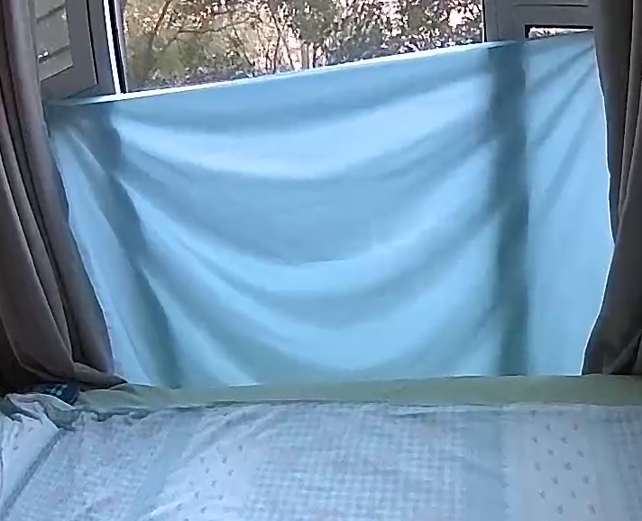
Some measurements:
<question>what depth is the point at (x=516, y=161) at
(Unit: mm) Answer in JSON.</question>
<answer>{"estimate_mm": 1035}</answer>
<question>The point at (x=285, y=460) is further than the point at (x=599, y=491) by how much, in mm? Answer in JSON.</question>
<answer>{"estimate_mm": 232}</answer>
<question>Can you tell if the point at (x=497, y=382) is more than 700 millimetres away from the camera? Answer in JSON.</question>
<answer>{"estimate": true}</answer>
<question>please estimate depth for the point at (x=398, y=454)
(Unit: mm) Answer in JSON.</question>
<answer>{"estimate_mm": 850}</answer>
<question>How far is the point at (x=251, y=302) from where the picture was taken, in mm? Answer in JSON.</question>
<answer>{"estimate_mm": 1321}</answer>
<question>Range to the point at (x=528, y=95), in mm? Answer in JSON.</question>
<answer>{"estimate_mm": 984}</answer>
